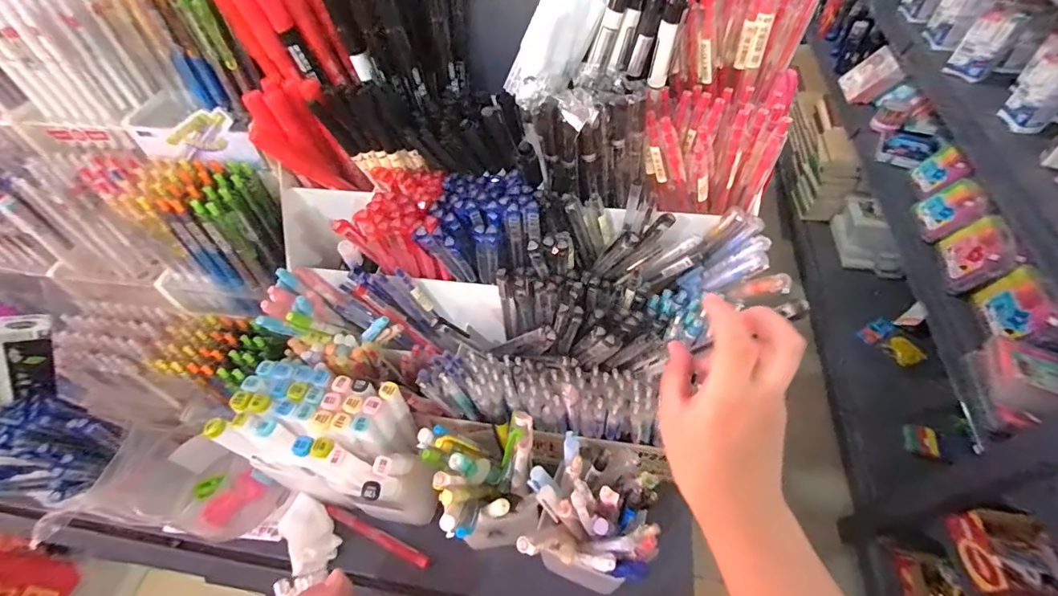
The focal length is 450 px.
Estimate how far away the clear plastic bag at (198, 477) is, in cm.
43.7
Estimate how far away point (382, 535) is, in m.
0.427
